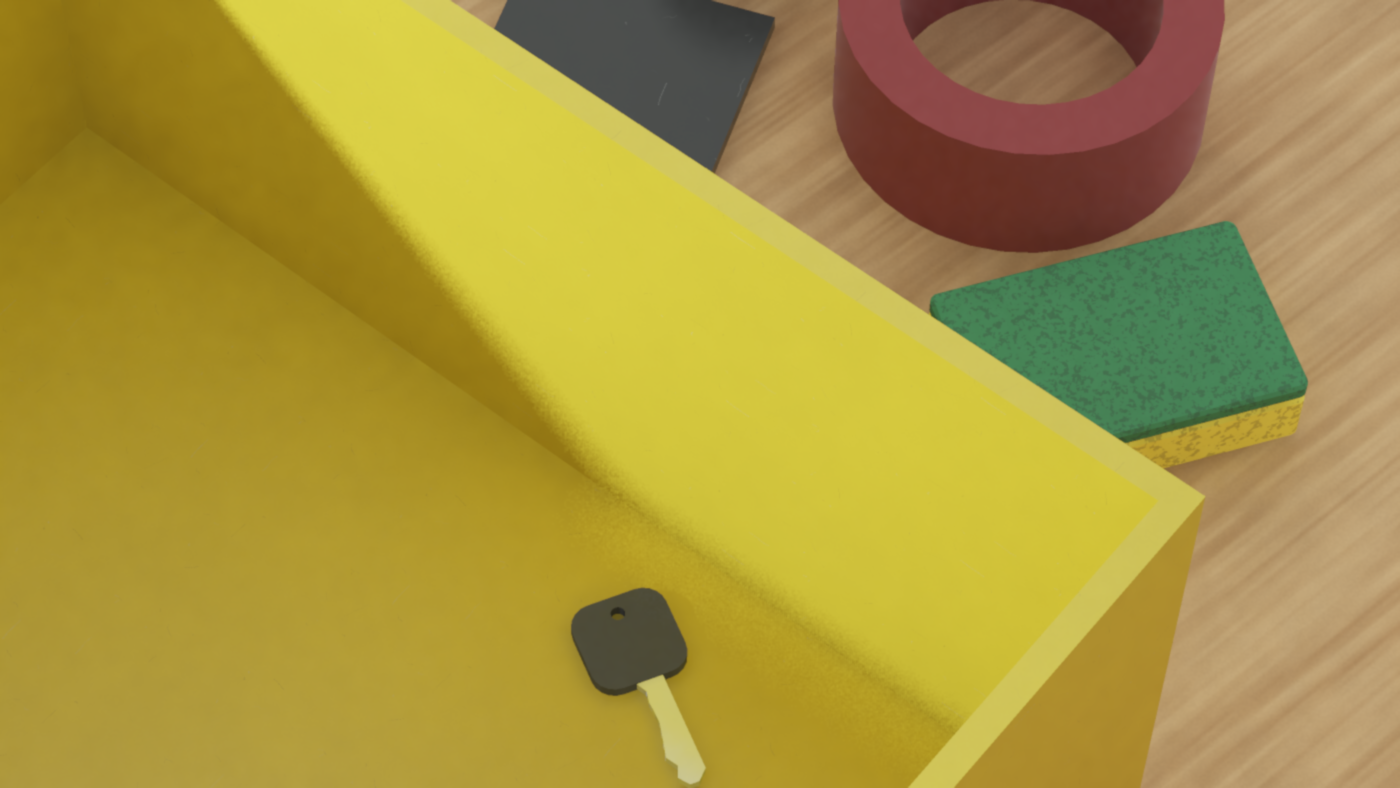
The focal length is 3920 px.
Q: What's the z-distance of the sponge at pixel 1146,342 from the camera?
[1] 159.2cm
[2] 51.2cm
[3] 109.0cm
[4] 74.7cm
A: 3
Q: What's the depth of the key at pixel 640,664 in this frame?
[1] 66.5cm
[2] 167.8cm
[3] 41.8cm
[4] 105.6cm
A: 4
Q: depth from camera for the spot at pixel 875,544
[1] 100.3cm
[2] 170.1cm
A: 1
